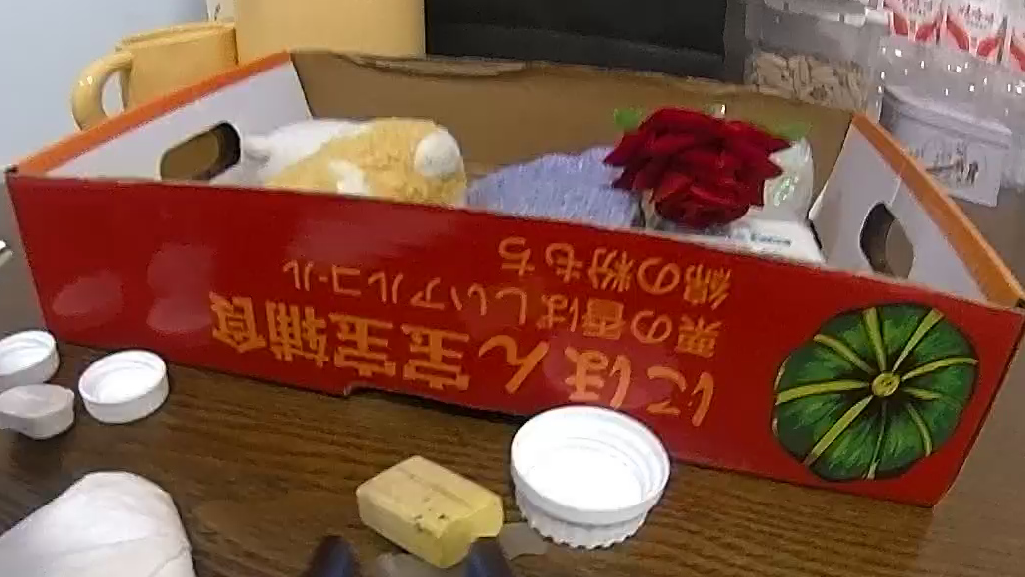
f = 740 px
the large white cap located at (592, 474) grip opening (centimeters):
4.0
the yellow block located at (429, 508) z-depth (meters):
0.170
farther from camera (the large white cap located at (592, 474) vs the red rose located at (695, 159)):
red rose
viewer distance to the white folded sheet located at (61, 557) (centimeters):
16.1
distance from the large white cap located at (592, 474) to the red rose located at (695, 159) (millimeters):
106
